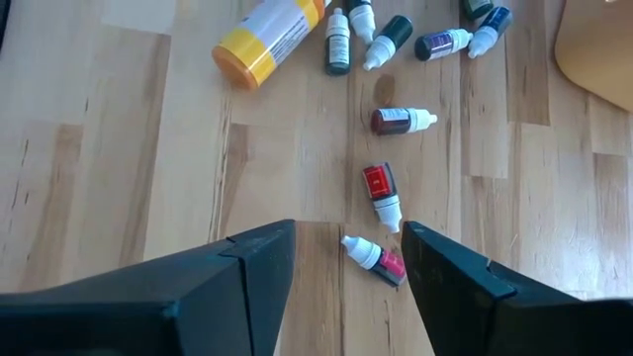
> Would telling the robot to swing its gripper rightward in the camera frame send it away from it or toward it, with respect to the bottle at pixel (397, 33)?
toward it
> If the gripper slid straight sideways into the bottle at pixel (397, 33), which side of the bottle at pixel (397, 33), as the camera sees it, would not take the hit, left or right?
right
